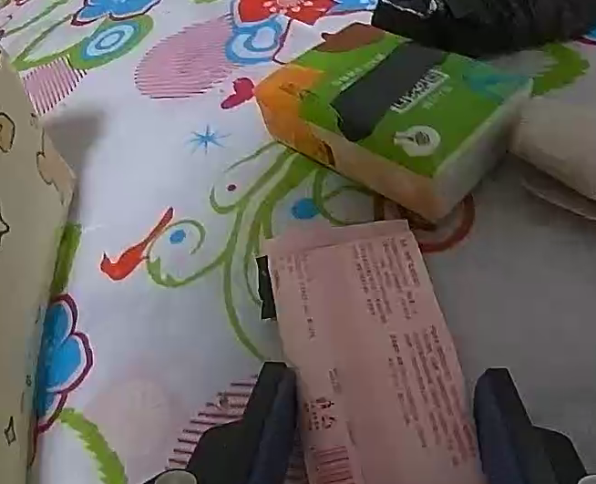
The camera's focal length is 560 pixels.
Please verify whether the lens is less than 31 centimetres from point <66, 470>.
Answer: yes
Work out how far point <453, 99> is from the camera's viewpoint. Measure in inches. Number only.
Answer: 6.0
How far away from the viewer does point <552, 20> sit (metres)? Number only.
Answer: 0.187
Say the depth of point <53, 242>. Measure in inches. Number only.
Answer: 7.0
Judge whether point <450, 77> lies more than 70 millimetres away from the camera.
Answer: yes
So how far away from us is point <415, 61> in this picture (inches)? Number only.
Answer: 6.6
